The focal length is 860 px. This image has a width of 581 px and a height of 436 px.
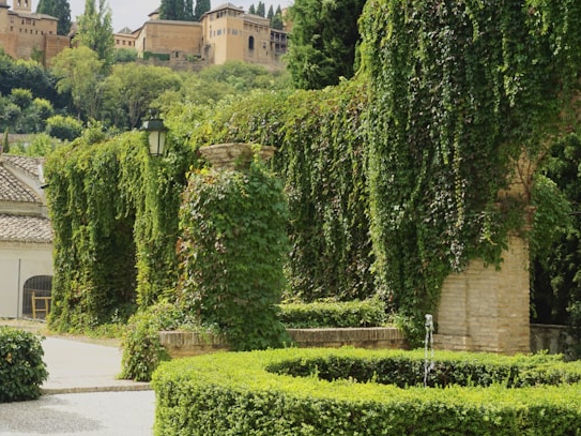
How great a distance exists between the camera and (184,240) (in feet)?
34.5

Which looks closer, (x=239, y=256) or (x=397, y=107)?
(x=239, y=256)

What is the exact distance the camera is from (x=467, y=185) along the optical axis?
1161cm

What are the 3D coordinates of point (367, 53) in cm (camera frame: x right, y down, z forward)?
(111, -239, 1257)

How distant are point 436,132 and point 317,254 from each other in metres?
3.10

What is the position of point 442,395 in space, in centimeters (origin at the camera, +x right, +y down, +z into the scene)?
(75, 88, 445)

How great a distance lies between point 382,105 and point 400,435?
861 cm

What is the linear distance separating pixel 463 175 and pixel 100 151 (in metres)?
10.6

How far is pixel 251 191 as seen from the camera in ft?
32.8

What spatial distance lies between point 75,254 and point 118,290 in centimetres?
161

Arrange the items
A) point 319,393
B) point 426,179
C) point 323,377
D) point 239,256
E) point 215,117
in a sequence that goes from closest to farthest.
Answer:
point 319,393
point 323,377
point 239,256
point 426,179
point 215,117

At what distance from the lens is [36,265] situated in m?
29.8

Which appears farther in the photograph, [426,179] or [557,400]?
[426,179]

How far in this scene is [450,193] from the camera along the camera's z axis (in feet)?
38.6

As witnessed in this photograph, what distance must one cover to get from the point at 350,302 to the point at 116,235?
8561 mm

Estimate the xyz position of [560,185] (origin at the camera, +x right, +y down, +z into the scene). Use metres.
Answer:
(4.91, -0.61, 16.39)

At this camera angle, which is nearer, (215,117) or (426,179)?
(426,179)

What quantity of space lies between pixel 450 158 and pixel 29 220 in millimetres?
23257

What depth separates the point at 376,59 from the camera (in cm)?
1252

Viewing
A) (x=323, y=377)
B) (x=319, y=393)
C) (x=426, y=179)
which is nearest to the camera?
(x=319, y=393)

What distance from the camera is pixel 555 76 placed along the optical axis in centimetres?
1091

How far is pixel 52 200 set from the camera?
21.8 m

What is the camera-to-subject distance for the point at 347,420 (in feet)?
14.1
